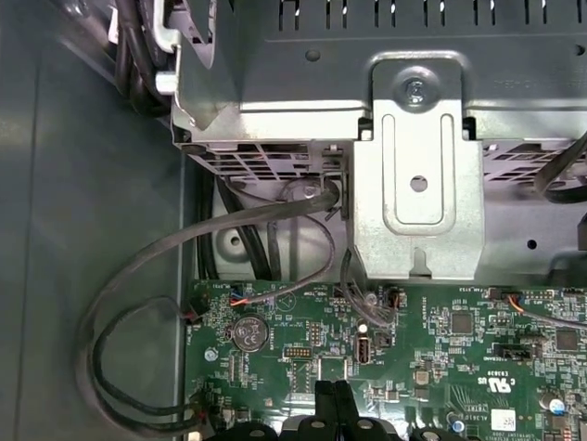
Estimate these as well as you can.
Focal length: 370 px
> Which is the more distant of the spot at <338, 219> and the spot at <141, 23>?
The spot at <338, 219>
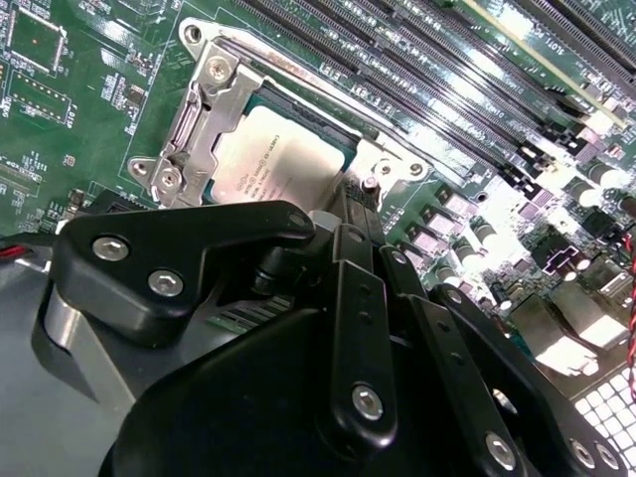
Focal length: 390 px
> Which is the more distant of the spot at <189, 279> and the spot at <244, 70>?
The spot at <244, 70>
